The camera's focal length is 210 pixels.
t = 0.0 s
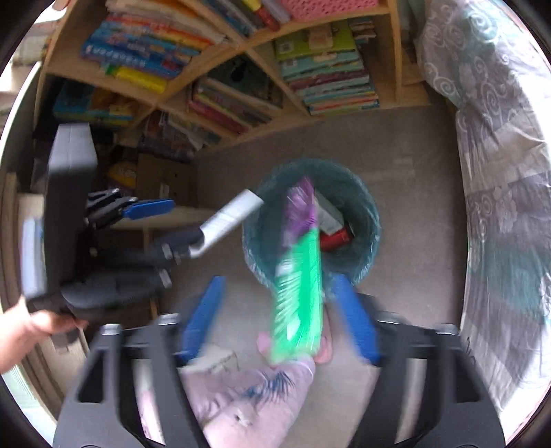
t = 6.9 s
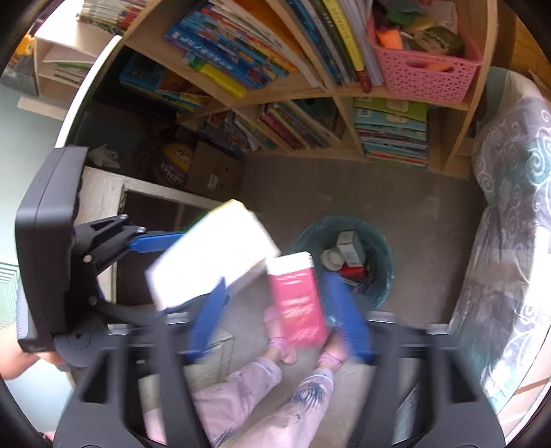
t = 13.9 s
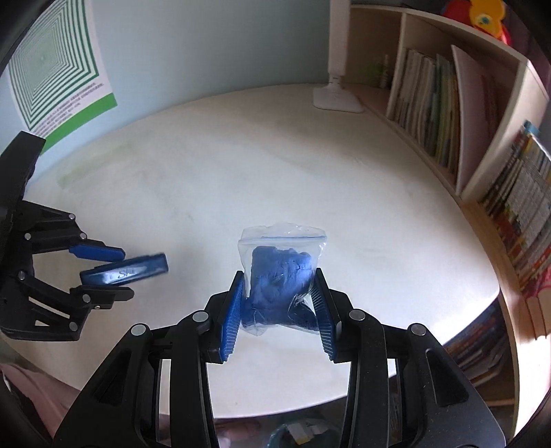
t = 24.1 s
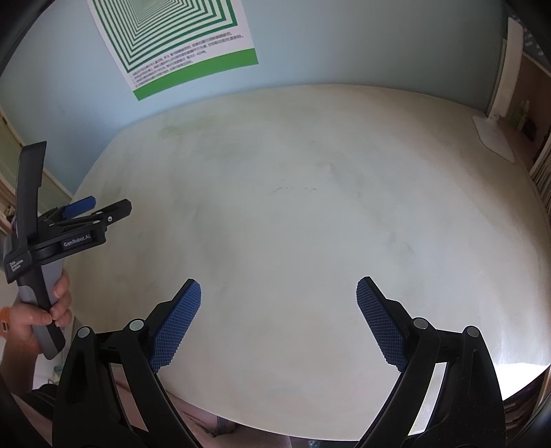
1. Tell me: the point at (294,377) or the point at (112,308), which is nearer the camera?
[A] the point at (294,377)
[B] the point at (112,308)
[A] the point at (294,377)
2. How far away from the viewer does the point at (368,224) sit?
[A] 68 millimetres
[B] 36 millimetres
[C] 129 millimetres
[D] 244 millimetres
[D] 244 millimetres
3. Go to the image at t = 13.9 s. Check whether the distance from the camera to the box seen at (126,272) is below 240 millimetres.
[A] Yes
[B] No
[A] Yes
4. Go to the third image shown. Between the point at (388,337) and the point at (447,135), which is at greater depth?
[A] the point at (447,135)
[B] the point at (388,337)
[A] the point at (447,135)
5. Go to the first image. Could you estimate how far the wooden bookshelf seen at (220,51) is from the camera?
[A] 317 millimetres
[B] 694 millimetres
[A] 317 millimetres
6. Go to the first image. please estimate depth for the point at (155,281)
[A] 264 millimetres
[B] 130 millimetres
[B] 130 millimetres
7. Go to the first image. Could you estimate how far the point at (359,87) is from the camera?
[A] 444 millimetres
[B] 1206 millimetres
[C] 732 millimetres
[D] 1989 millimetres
[A] 444 millimetres
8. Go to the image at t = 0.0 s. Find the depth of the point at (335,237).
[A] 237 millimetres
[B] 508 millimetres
[B] 508 millimetres
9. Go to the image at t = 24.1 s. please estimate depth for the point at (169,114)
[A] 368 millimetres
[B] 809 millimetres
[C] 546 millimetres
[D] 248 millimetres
[C] 546 millimetres
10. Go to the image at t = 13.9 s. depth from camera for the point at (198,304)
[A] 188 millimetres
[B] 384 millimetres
[A] 188 millimetres
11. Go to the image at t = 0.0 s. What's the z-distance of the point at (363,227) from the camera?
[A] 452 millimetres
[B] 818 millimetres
[A] 452 millimetres
